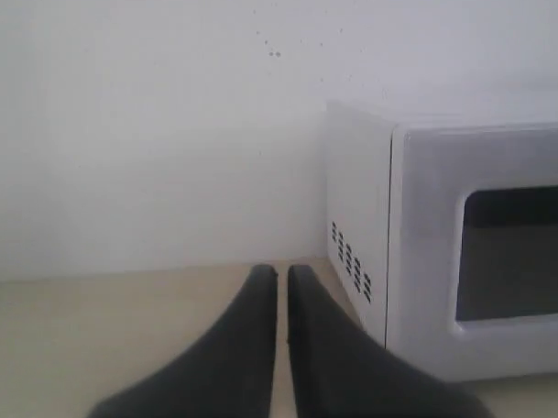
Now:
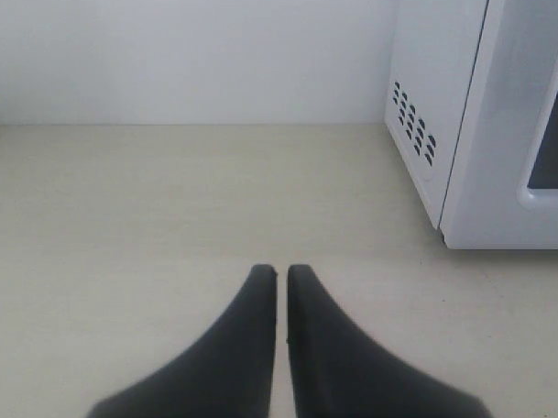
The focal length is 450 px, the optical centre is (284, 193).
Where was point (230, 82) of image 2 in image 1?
[179, 231]
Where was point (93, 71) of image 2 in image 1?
[42, 229]
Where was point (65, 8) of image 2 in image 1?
[19, 174]
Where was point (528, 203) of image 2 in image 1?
[459, 335]
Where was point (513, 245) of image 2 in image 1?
[455, 377]
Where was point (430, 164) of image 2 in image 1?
[369, 302]
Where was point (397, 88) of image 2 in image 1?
[334, 228]
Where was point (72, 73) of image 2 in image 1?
[21, 233]
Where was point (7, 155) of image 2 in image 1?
out of view
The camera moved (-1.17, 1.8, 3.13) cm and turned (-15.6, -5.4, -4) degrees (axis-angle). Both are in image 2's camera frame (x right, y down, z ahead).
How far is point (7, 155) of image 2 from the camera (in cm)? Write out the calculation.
Match in image 1: out of view, so can't triangulate
Depth ≈ 55.3 cm
